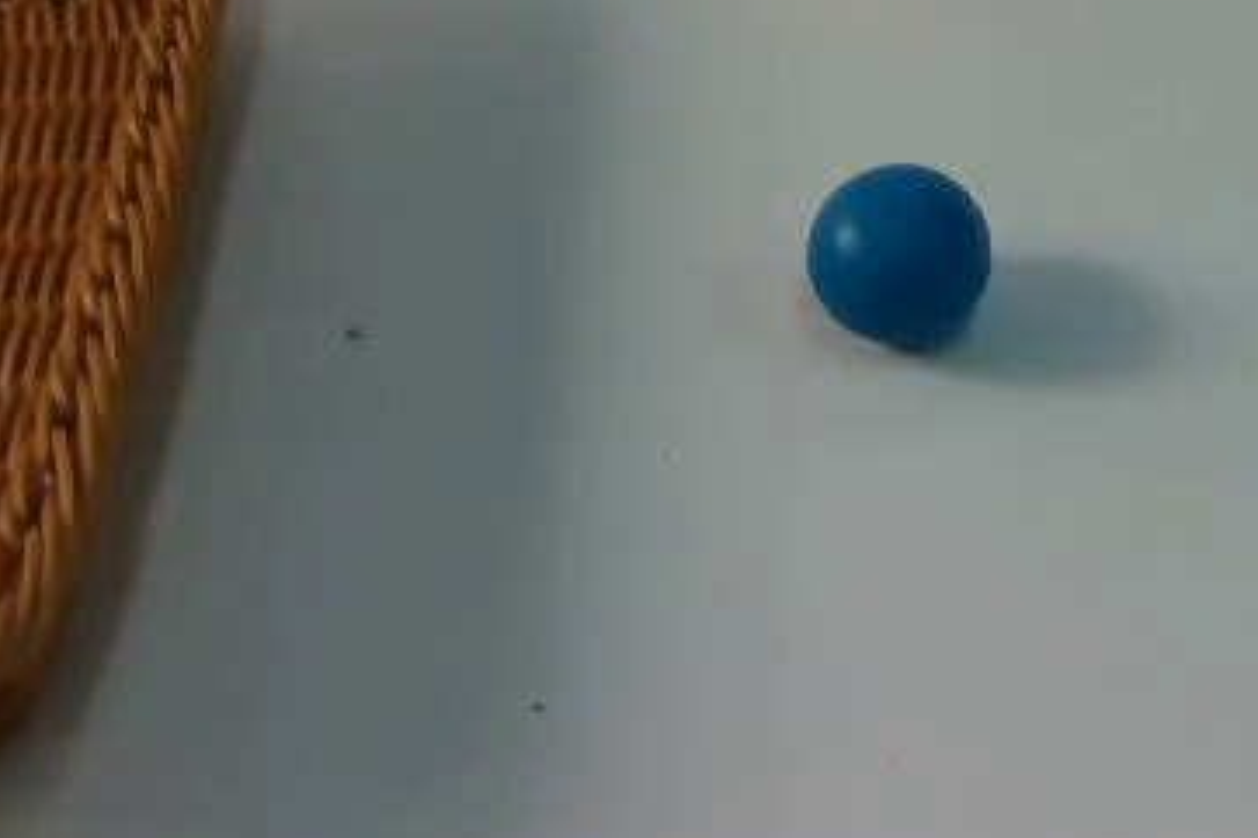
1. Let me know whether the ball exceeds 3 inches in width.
No
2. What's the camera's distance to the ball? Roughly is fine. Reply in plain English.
The z-distance from the camera to the ball is 19 inches.
